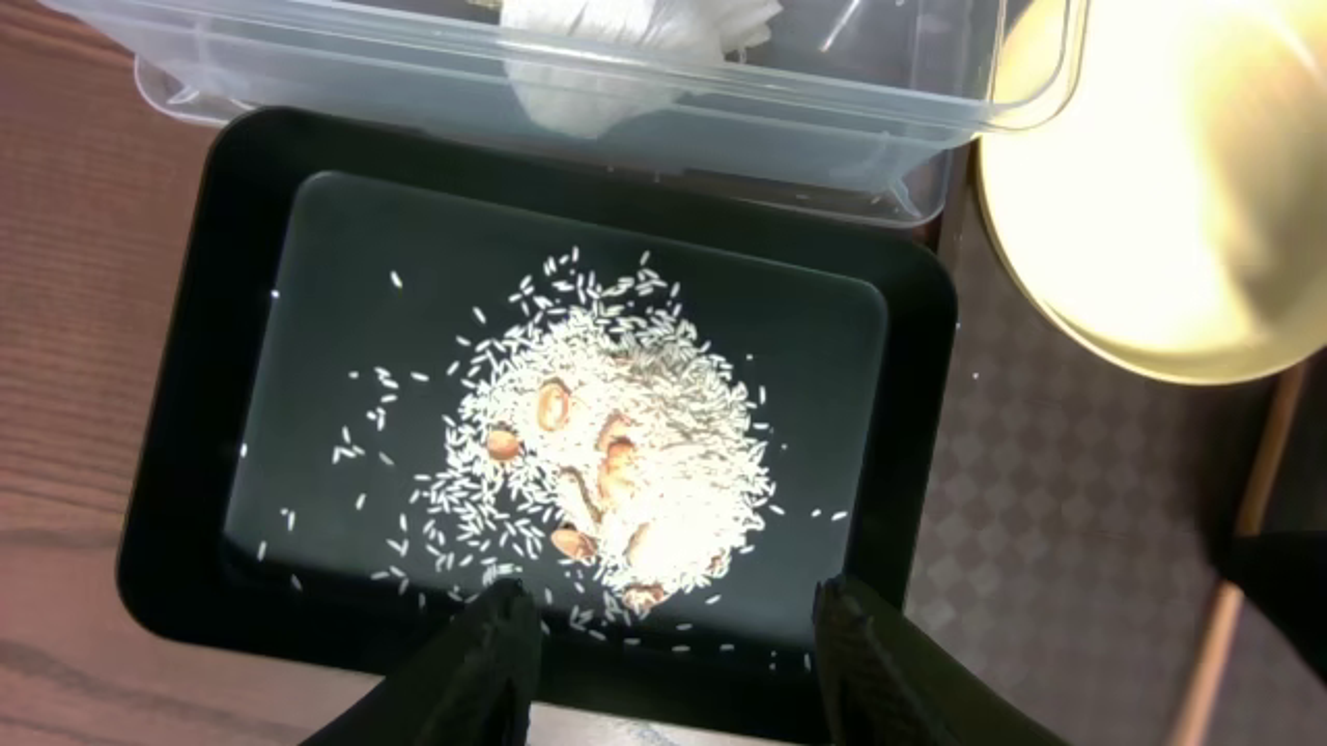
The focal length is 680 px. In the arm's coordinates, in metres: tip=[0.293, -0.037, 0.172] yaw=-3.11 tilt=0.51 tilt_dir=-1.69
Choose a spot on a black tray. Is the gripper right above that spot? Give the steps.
Black tray: at (324, 185)
Spot straight below the gripper: (628, 479)
Offset right in the picture: about -0.122 m
Offset up in the picture: about 0.117 m
Picture right, in the arm's axes = (cos(yaw), sin(yaw)) = (cos(-3.11), sin(-3.11)) = (-1.000, -0.032)
Picture up, in the arm's axes = (-sin(yaw), cos(yaw)) = (0.032, -1.000)
Move = offset right * picture right + offset up * picture up = -0.122 * (-1.000, -0.032) + 0.117 * (0.032, -1.000) = (0.126, -0.113) m
New position = tip + move = (0.293, -0.037) + (0.126, -0.113) = (0.419, -0.150) m
Distance to move = sqrt(0.126^2 + (-0.113)^2) = 0.169 m
Lined up (within 0.02 m)? 0.169 >= 0.02, so no
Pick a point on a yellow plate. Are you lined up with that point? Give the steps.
Yellow plate: at (1153, 197)
Spot straight below the gripper: (628, 479)
Offset right in the picture: about 0.224 m
Offset up in the picture: about 0.121 m
Picture right, in the arm's axes = (cos(yaw), sin(yaw)) = (cos(-3.11), sin(-3.11)) = (-1.000, -0.032)
Picture up, in the arm's axes = (-sin(yaw), cos(yaw)) = (0.032, -1.000)
Move = offset right * picture right + offset up * picture up = 0.224 * (-1.000, -0.032) + 0.121 * (0.032, -1.000) = (-0.220, -0.128) m
New position = tip + move = (0.293, -0.037) + (-0.220, -0.128) = (0.073, -0.165) m
Distance to move = sqrt((-0.220)^2 + (-0.128)^2) = 0.255 m
Lined up (within 0.02 m)? 0.255 >= 0.02, so no
